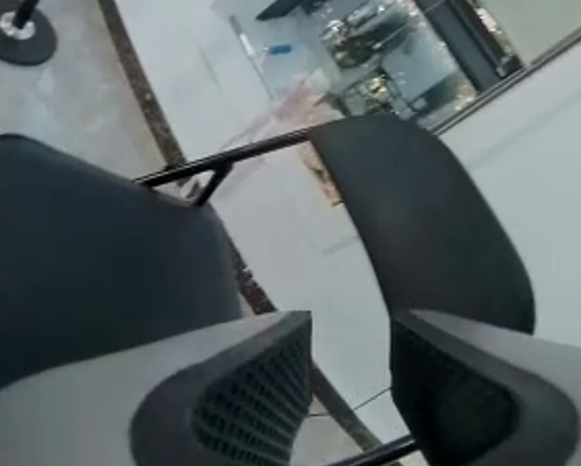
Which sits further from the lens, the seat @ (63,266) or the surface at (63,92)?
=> surface at (63,92)
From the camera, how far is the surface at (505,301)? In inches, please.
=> 12.7
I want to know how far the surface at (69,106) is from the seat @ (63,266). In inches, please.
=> 29.4
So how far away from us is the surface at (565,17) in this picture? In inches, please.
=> 22.3
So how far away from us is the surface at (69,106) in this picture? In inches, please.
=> 31.6
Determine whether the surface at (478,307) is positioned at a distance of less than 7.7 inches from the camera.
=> no
